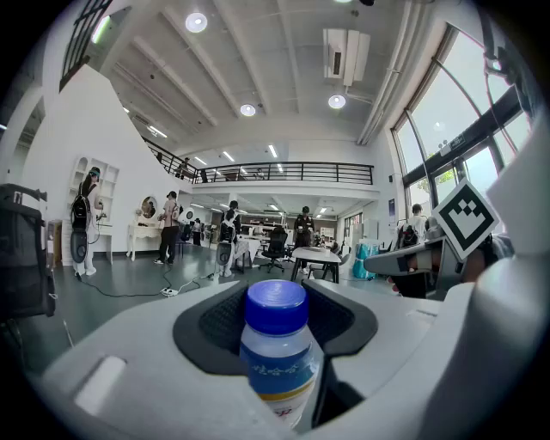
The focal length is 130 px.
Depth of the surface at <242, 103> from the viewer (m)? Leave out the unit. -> 4.71
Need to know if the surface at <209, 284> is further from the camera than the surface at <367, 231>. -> No.
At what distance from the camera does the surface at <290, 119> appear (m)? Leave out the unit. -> 5.00
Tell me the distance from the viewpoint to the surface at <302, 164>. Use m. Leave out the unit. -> 4.70
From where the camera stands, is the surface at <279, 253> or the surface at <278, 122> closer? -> surface at <279, 253>
